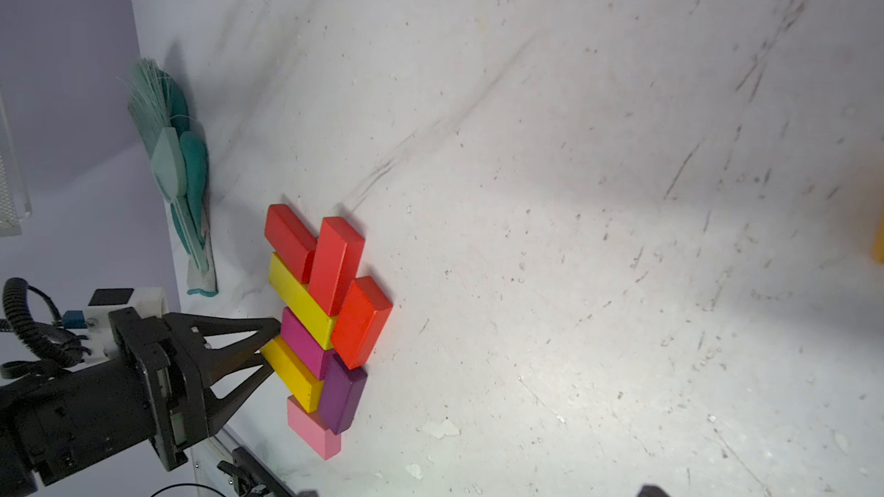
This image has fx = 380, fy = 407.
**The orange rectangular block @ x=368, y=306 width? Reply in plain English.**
It measures about 0.031 m.

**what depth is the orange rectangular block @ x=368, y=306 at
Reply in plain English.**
Close to 0.242 m.

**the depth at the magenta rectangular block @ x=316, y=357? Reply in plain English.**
It's roughly 0.292 m from the lens.

